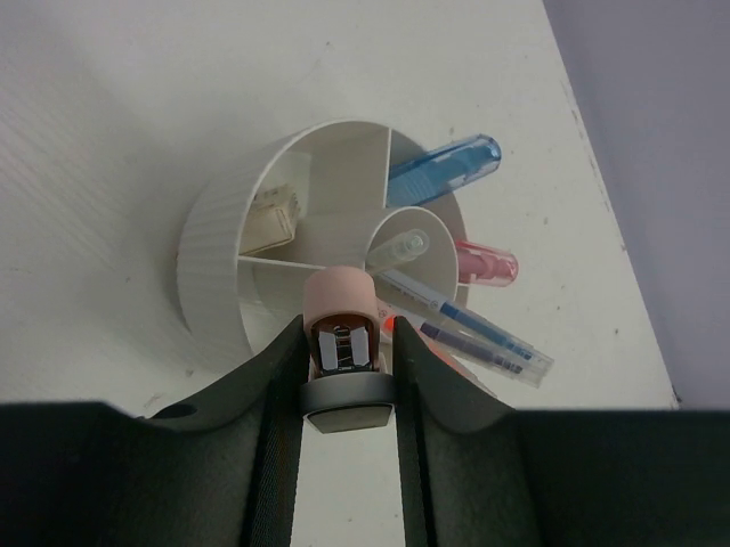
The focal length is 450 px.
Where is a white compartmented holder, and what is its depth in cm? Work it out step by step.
Position in the image: (257, 282)
Edges: (178, 275), (452, 195)
Span in pixels = sqrt((452 - 178)^2 + (275 - 195)^2) = 285 px
True span: about 15.1 cm
Distance = focal length * true span / span in pixels = 450 * 15.1 / 285 = 23.8 cm
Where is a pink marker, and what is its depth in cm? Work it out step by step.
Position in the image: (493, 267)
Edges: (484, 284), (487, 247)
Span in pixels = sqrt((487 - 484)^2 + (284 - 247)^2) = 37 px
True span: about 2.1 cm
Distance = focal length * true span / span in pixels = 450 * 2.1 / 37 = 25.5 cm
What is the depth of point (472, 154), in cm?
23.0
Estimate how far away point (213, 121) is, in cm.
25.6
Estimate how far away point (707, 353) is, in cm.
78.8
